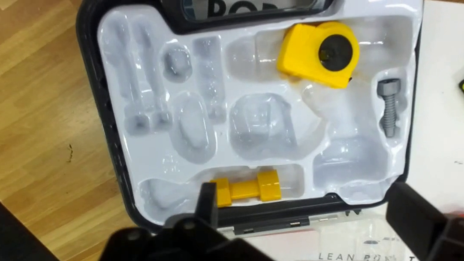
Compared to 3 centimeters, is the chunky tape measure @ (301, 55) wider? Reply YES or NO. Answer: YES
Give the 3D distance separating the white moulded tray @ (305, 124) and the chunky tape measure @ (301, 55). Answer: roughly 6.7 centimeters
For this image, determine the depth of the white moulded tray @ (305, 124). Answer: roughly 30.6 centimeters
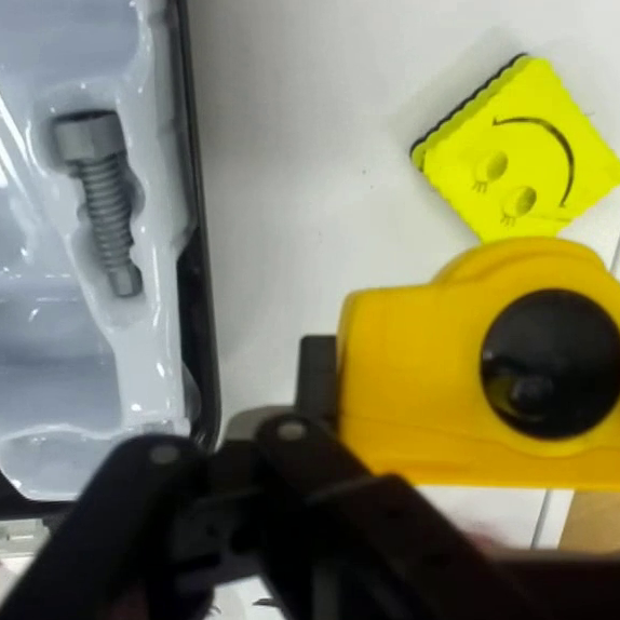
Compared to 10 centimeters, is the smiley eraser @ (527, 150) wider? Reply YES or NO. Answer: NO
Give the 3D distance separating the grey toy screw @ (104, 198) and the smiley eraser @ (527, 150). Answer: roughly 12.9 centimeters
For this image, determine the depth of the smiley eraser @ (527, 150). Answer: roughly 25.0 centimeters
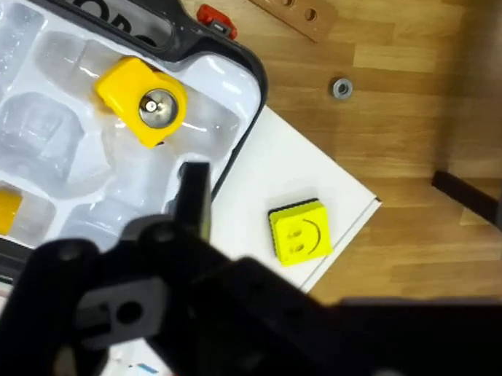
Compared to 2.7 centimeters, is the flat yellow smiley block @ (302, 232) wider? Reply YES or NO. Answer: YES
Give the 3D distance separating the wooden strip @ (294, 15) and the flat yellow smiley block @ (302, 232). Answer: roughly 22.8 centimeters
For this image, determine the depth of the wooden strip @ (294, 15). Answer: roughly 56.7 centimeters
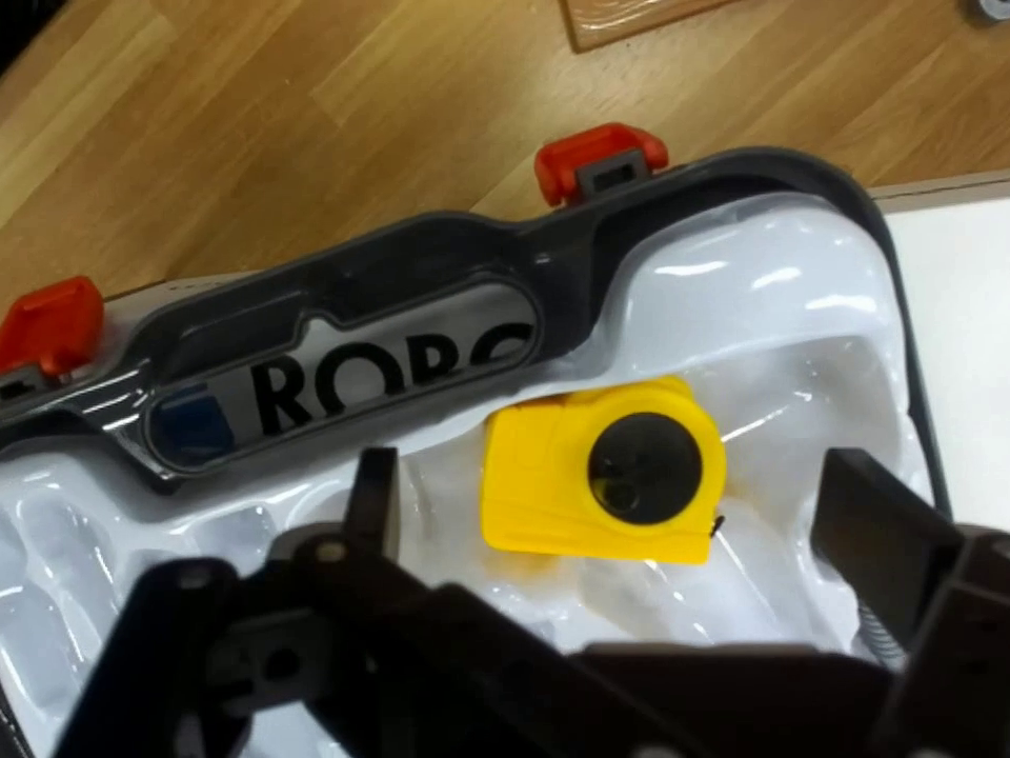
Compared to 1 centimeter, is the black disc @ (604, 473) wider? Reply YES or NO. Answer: YES
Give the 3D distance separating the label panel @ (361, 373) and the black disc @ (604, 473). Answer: roughly 8.4 centimeters
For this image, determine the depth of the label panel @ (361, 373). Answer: roughly 24.5 centimeters
